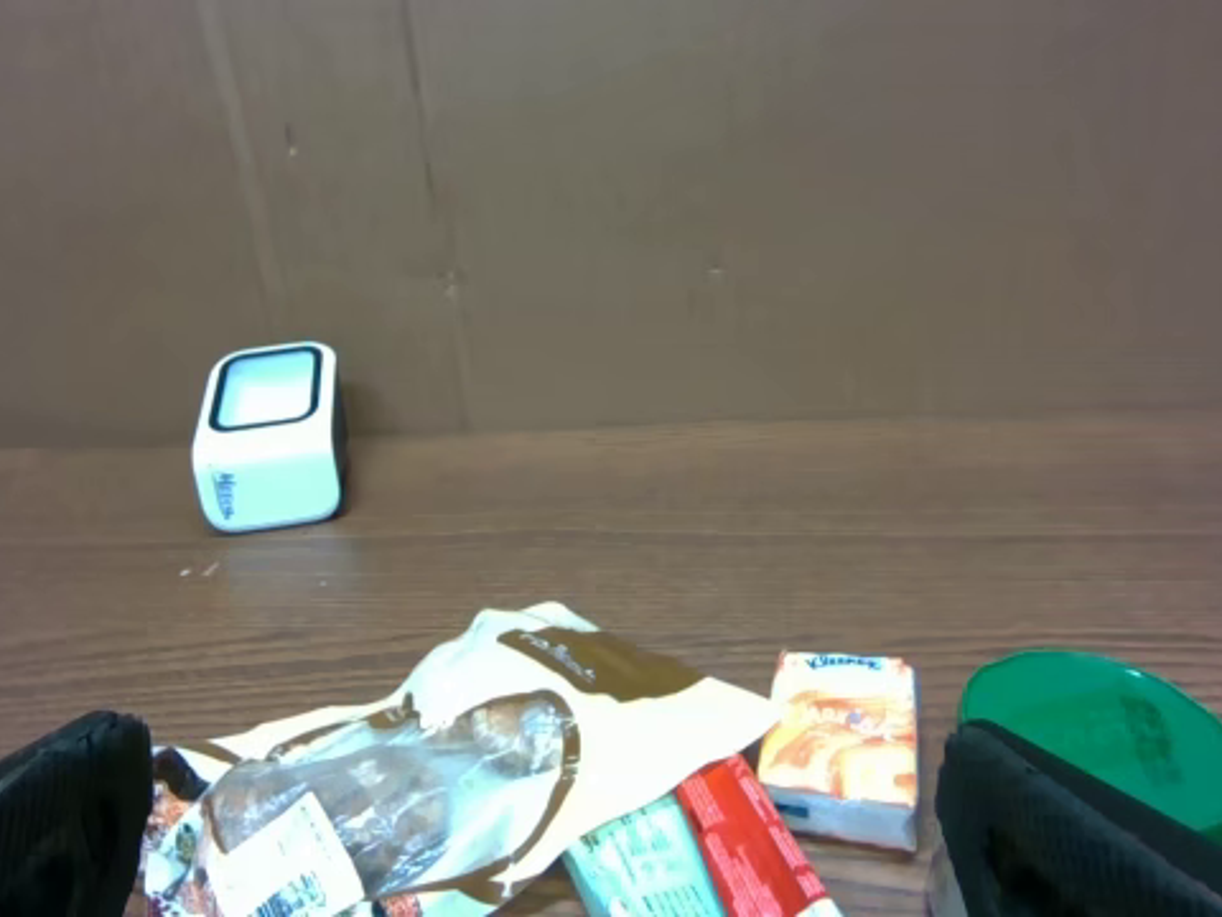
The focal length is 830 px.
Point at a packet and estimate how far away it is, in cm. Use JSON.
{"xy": [841, 742], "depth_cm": 29.5}
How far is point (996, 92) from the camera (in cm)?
50.5
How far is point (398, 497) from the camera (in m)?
0.56
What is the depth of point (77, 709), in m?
0.39
